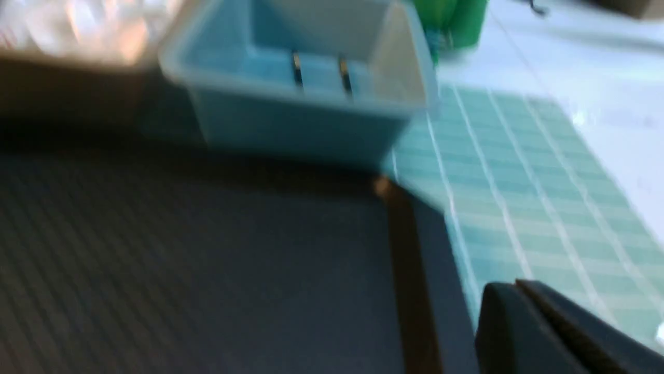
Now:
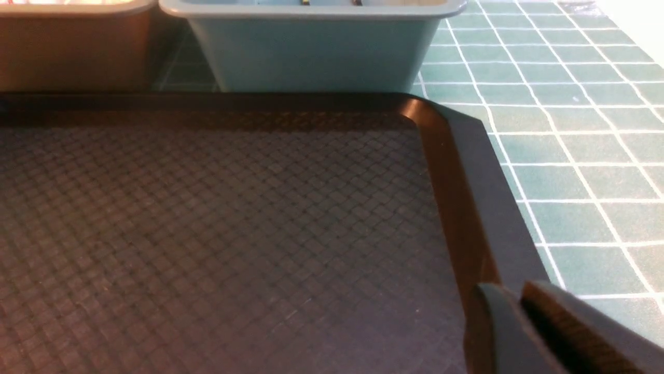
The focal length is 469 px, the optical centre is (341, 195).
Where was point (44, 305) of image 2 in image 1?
out of view
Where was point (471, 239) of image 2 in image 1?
[420, 323]
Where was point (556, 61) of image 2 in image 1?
[517, 158]
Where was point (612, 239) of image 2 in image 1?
hidden
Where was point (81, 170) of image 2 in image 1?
[57, 206]
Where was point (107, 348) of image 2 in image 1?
out of view
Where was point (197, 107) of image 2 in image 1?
[181, 157]
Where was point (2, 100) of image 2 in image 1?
out of view
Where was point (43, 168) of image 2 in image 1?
[19, 199]
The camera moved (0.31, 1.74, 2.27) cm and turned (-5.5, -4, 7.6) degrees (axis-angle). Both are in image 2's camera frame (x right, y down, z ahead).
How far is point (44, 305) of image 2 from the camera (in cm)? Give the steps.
Match in image 1: out of view, so can't triangulate
Estimated depth ~ 25.4 cm
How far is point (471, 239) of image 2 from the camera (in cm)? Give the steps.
Match in image 1: (420, 323)
Lens distortion: small
Without the rotation = (420, 323) rotated by (5.5, 4, -7.6) degrees = (465, 264)
Shift in y = 264 - 239 = 25 px
Pixels from centre = 264 - 195 = 69 px
Depth = (focal length * move down - pixels from centre * move ahead) / shift = (469 * 1.74 - 69 * 2.27) / 25 = (816.06 - 156.63) / 25 = 659.43 / 25 = 26.4 cm
